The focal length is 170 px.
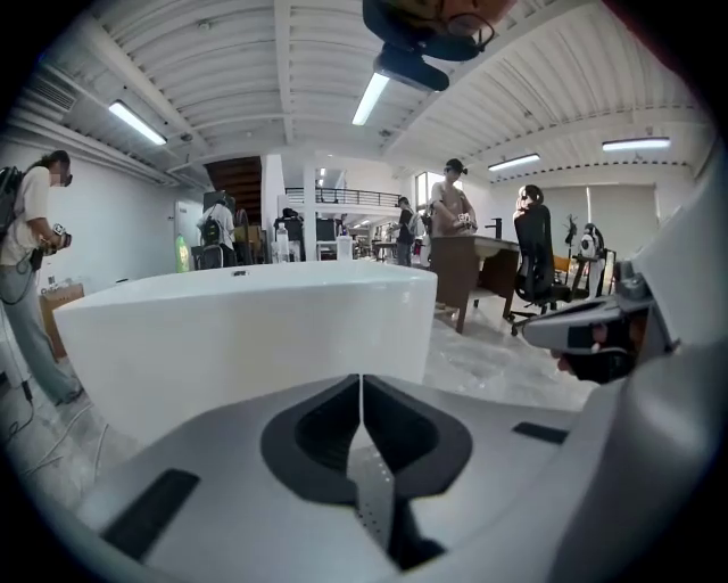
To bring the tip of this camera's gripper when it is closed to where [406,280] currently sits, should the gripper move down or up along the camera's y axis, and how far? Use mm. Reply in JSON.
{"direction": "up", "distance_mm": 76}

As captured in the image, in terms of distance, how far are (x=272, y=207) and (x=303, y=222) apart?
3.003 ft

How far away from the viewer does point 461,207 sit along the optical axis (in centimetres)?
155.3

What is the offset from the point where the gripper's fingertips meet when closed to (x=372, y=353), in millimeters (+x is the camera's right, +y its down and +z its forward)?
(17, 91, 274)

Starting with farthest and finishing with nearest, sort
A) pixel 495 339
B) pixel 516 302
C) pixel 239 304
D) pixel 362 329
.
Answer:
pixel 516 302, pixel 495 339, pixel 362 329, pixel 239 304

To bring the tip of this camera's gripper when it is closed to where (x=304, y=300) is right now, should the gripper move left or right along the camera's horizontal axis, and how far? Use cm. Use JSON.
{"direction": "left", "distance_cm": 11.2}

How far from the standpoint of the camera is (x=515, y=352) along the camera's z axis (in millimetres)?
889

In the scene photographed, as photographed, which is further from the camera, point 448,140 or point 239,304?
point 448,140

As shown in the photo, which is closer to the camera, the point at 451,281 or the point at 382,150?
the point at 451,281

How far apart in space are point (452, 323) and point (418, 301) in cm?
125.0

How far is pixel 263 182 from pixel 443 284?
3.526 meters

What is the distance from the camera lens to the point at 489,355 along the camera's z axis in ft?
2.969

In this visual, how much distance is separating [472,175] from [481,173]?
26.7cm

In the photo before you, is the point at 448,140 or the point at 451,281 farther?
the point at 448,140

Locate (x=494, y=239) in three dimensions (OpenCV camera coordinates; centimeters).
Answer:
(101.2, -39.6, 108.8)

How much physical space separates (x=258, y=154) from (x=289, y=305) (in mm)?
3869

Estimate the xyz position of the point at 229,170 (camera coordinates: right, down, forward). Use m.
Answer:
(-2.813, -2.581, 2.635)

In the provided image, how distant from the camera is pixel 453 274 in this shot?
1250mm

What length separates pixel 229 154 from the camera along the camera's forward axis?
2.181m

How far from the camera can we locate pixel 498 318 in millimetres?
1460

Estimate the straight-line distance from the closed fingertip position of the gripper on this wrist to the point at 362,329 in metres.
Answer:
0.248

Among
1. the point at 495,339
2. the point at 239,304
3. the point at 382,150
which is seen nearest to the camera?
the point at 239,304

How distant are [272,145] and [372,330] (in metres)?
3.805

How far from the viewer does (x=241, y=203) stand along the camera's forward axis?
3.375m

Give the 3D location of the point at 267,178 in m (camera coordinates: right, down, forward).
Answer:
(-1.866, -2.259, 2.796)

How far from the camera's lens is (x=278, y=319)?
296mm

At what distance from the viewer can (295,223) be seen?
3.124 m
